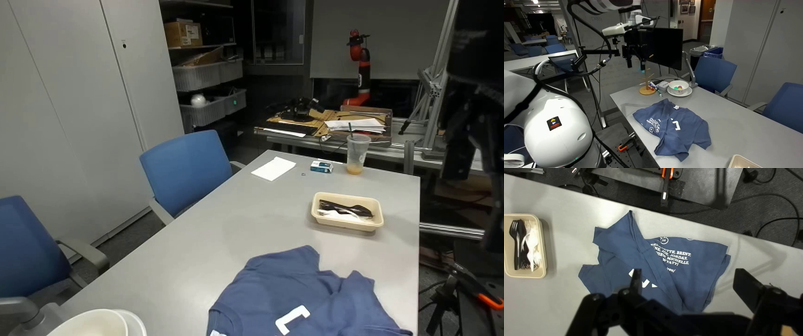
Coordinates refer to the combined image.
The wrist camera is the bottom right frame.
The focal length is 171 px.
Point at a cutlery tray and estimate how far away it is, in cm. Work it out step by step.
Position in the image: (525, 273)
Edge pixels: (525, 213), (525, 277)
Size in pixels = 277 - 213 = 64 px
Actual size ≈ 22.6 cm
Depth = focal length × actual size / size in pixels = 171 × 22.6 / 64 = 60.4 cm
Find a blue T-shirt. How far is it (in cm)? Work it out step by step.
Position in the image: (644, 261)
Edge pixels: (598, 247), (715, 288)
Size in pixels = √((715 - 598)² + (288 - 247)²) = 124 px
Actual size ≈ 42.8 cm
Depth = focal length × actual size / size in pixels = 171 × 42.8 / 124 = 59.0 cm
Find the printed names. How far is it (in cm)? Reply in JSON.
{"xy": [673, 256], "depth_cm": 57.3}
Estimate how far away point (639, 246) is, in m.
0.56
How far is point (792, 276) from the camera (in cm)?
57.2
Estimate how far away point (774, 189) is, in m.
1.18
